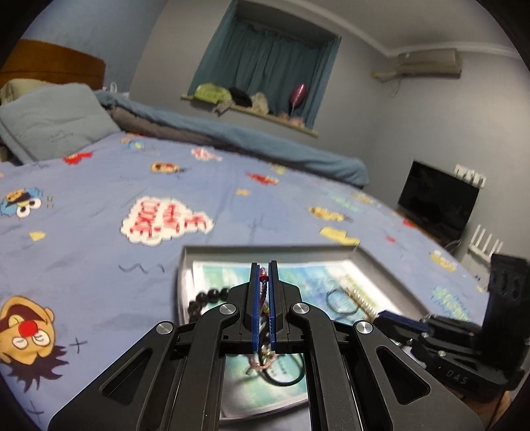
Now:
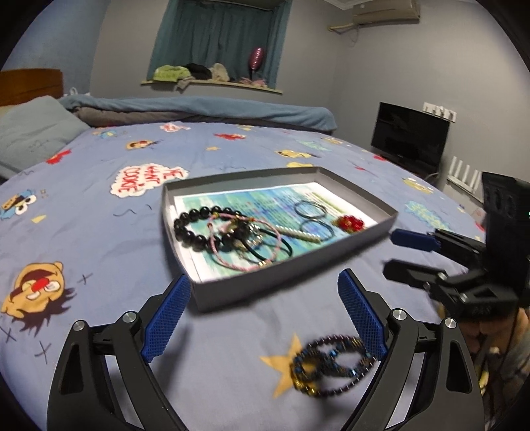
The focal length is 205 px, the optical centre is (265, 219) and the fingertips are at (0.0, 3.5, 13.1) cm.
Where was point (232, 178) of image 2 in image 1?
[263, 251]
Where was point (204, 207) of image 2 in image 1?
[226, 287]
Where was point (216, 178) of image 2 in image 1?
[245, 250]
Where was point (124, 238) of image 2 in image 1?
[128, 308]
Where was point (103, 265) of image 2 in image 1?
[100, 336]
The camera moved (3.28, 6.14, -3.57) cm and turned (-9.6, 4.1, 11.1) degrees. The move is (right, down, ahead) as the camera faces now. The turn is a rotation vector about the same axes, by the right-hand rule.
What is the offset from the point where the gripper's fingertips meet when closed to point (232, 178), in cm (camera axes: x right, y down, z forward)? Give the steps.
Match in image 1: (263, 251)
Lens distortion: small
Without the rotation = (263, 251) rotated by (9.6, -4.1, -11.1) degrees = (251, 218)
Shift in y = 218 - 178 = 40 px
Pixels from centre = 218 - 219 = -1 px
Depth = (focal length * move down - pixels from centre * move ahead) / shift = (205 * 6.14 - (-1) * (-3.57)) / 40 = (1258.7 - 3.57) / 40 = 1255.13 / 40 = 31.4 cm
Right of the camera ~ -5.2 cm
Down from the camera ~ -6.4 cm
From the fingertips = (right, down, depth) - fingertips = (-5.2, -6.4, 31.4) - (0.0, 3.5, 13.1) = (-5.2, -9.9, 18.3) cm
Between the fingers? no
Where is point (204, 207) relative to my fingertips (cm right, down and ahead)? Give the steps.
Match in image 1: (226, 287)
Lens distortion: too large to triangulate
Depth by eye ~ 24.9 cm
Right of the camera ~ -7.7 cm
Down from the camera ~ -1.5 cm
From the fingertips = (right, down, depth) - fingertips = (-7.7, -1.5, 24.9) - (0.0, 3.5, 13.1) = (-7.7, -5.0, 11.8) cm
Between the fingers? no
